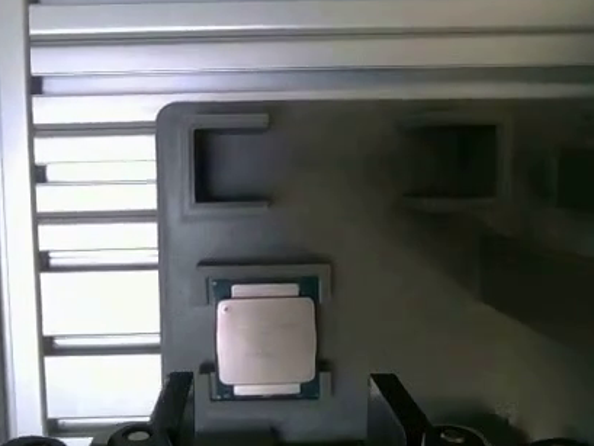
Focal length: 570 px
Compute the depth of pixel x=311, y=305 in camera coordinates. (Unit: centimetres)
Around 24.4 cm.
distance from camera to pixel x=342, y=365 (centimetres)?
Close to 26.3 cm.
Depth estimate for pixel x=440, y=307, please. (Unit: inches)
10.5 in or so.
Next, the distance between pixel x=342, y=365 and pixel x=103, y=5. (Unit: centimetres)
About 19.3 cm.
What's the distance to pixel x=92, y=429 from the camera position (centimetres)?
Close to 26.0 cm.
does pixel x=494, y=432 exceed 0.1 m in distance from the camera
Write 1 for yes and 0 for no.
1
